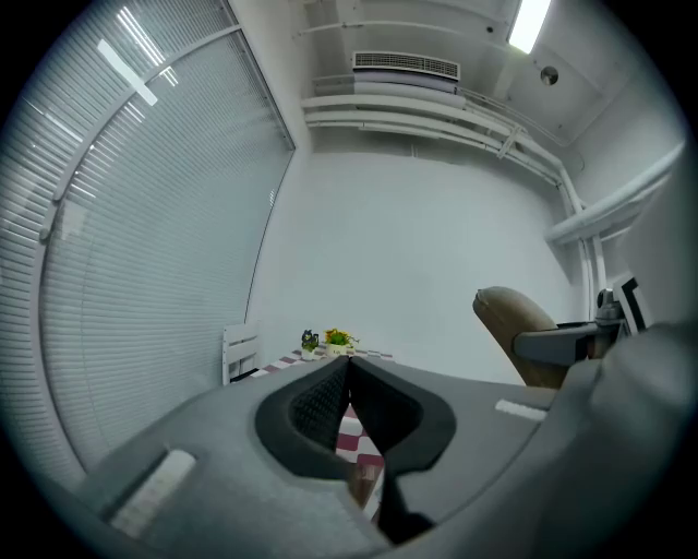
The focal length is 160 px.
The difference in camera distance, the spot at pixel [374, 194] minus the checked table near [287, 359], is 60cm.
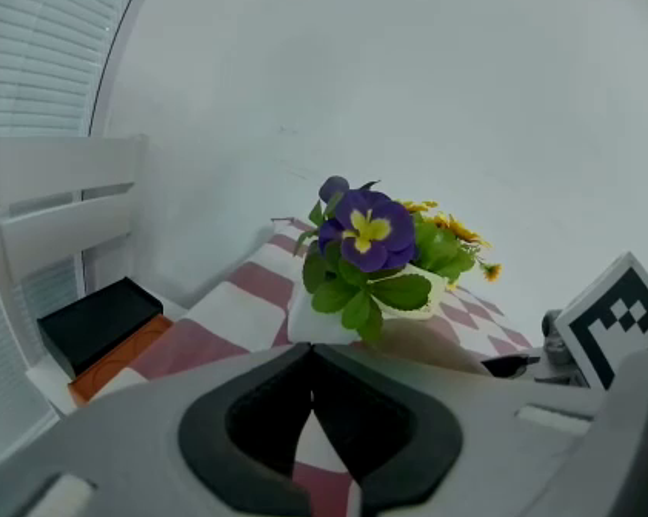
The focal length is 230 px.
The difference in camera distance, the spot at pixel [473, 179] minus the spot at pixel [105, 225], is 13cm.
